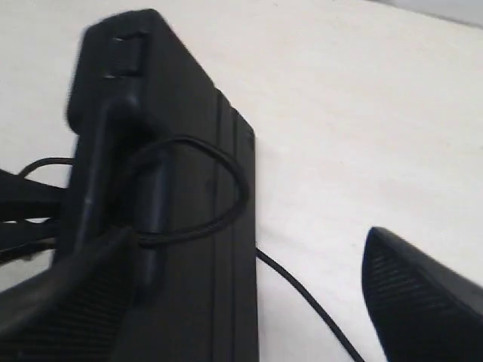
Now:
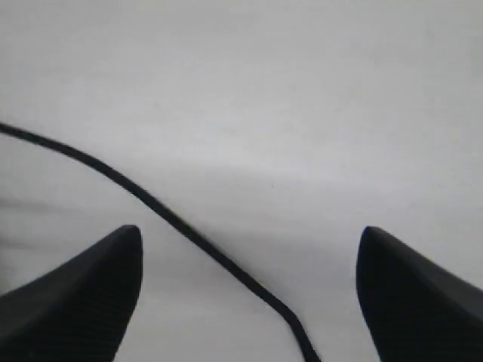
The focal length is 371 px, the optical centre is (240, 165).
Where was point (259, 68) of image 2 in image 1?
[430, 219]
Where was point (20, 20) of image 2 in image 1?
[262, 150]
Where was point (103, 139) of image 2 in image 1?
[304, 244]
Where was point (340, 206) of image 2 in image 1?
out of view
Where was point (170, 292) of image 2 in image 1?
out of view
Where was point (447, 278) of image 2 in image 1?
on the gripper
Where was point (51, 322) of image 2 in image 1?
on the gripper
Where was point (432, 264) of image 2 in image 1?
on the gripper
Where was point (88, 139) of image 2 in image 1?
[293, 242]
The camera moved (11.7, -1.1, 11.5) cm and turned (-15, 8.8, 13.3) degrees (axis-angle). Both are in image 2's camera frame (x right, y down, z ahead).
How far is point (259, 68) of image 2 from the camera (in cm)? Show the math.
Same point in image 1: (430, 219)
Lens distortion: small
With the camera's turn undone = (430, 219) rotated by (15, -8.8, -13.3) degrees = (360, 85)
Disparity in x = 360 − 259 = 101 px
Pixels from centre = 360 − 240 = 120 px
Depth = (focal length × move right − pixels from centre × move ahead) / disparity = (371 × 11.7 − 120 × 11.5) / 101 = (4340.7 − 1380) / 101 = 2960.7 / 101 = 29.3 cm
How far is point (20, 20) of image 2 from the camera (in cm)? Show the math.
Same point in image 1: (262, 150)
Lens distortion: small
With the camera's turn undone = (262, 150) rotated by (15, -8.8, -13.3) degrees = (189, 52)
Disparity in x = 189 − 20 = 169 px
Pixels from centre = 189 − 240 = -51 px
Depth = (focal length × move right − pixels from centre × move ahead) / disparity = (371 × 11.7 − (-51) × 11.5) / 169 = (4340.7 − (-586.5)) / 169 = 4927.2 / 169 = 29.2 cm
